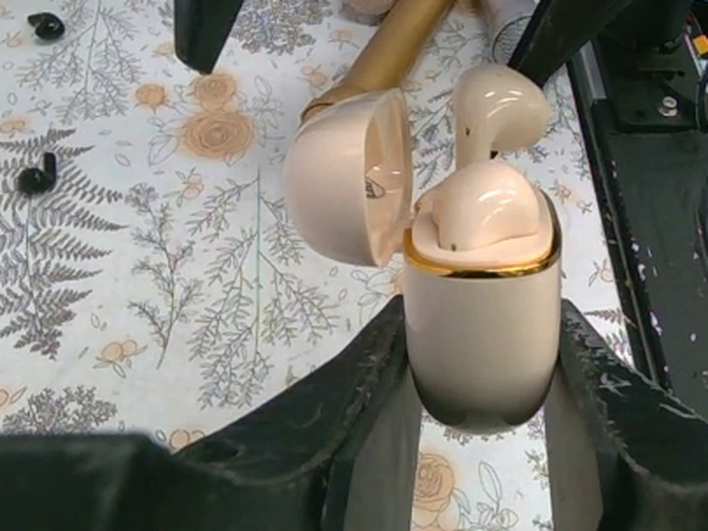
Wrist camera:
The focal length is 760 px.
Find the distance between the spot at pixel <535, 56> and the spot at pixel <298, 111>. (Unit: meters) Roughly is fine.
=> approximately 0.37 m
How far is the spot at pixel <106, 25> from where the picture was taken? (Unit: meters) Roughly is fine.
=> approximately 0.55 m
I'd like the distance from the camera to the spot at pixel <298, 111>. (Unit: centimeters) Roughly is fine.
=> approximately 50 cm
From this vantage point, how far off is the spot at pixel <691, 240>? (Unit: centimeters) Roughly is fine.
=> approximately 43 cm
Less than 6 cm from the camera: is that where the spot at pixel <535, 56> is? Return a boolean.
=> false
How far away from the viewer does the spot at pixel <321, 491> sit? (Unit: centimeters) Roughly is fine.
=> approximately 7 cm
